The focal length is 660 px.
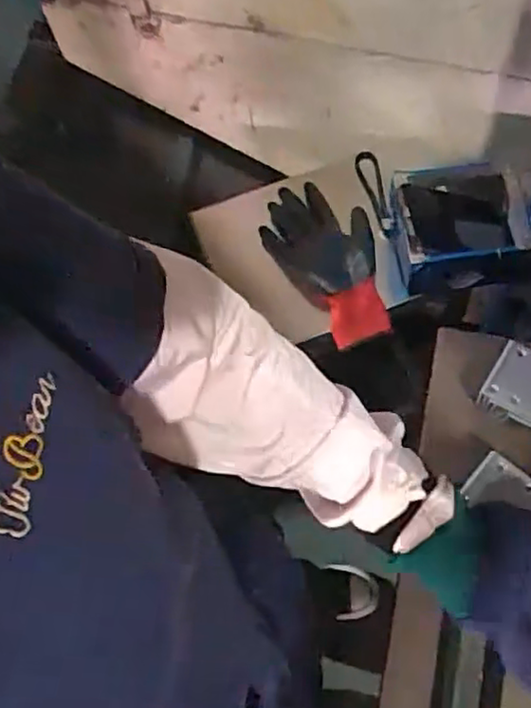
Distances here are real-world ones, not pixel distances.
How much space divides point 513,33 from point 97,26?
51.4 cm

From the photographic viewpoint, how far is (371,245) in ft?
2.738

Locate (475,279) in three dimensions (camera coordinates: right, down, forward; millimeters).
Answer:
(260, -92, 789)

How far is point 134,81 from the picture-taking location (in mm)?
958

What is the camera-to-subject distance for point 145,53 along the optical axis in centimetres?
91.0

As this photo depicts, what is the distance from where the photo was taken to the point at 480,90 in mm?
798

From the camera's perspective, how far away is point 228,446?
41.5cm

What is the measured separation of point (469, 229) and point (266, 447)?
541 millimetres

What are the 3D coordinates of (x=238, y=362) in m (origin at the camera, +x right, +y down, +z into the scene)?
(-0.012, 0.006, 0.378)

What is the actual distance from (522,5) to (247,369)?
56.3 centimetres

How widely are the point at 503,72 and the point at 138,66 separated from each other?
18.57 inches

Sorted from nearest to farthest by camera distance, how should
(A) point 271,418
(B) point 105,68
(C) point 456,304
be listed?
(A) point 271,418 < (C) point 456,304 < (B) point 105,68

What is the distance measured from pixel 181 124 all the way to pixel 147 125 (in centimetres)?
5.1

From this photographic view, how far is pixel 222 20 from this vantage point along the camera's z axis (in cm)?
82.1

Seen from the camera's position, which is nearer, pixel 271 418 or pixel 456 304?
pixel 271 418

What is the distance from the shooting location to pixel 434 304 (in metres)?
0.819

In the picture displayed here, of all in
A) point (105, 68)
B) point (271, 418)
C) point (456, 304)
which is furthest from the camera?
point (105, 68)

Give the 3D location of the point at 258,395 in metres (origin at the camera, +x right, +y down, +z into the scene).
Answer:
(-0.002, 0.025, 0.392)

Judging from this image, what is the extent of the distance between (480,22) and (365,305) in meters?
0.336

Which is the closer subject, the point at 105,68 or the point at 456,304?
the point at 456,304

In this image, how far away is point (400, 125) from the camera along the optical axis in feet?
2.848

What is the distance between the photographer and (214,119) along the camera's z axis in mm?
973
